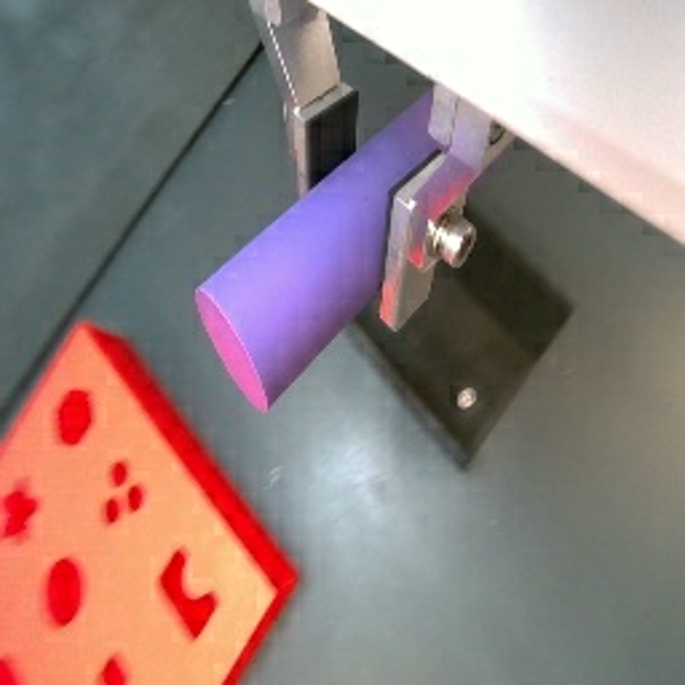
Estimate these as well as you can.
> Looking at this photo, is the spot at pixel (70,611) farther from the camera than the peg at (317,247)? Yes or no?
yes
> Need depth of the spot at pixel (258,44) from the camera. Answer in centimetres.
39.2 centimetres, roughly.
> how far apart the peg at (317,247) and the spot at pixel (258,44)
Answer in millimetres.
I'd say 331 millimetres.
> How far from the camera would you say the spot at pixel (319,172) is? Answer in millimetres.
That's 152 millimetres.
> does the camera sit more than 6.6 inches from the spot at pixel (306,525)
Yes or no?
yes
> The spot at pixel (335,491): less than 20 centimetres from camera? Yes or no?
no
